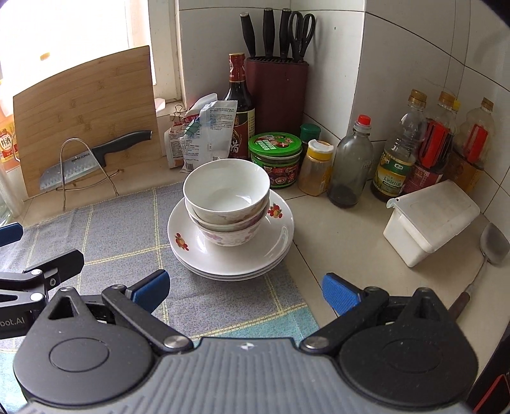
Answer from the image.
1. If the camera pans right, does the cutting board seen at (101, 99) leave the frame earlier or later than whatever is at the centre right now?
earlier
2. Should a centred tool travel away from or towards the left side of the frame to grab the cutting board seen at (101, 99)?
towards
